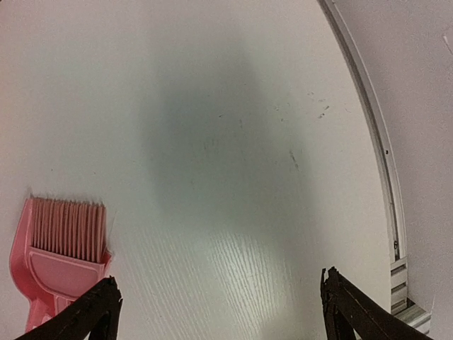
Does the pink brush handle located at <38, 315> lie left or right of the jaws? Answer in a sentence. Measured against the claw, the pink brush handle located at <38, 315> lies left.
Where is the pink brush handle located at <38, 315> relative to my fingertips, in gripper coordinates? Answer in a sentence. The TCP reaches the pink brush handle located at <38, 315> after a tool-frame translation of 23.8 cm left, 17.8 cm down and 5.1 cm forward.
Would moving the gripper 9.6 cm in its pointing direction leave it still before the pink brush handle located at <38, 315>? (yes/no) No.
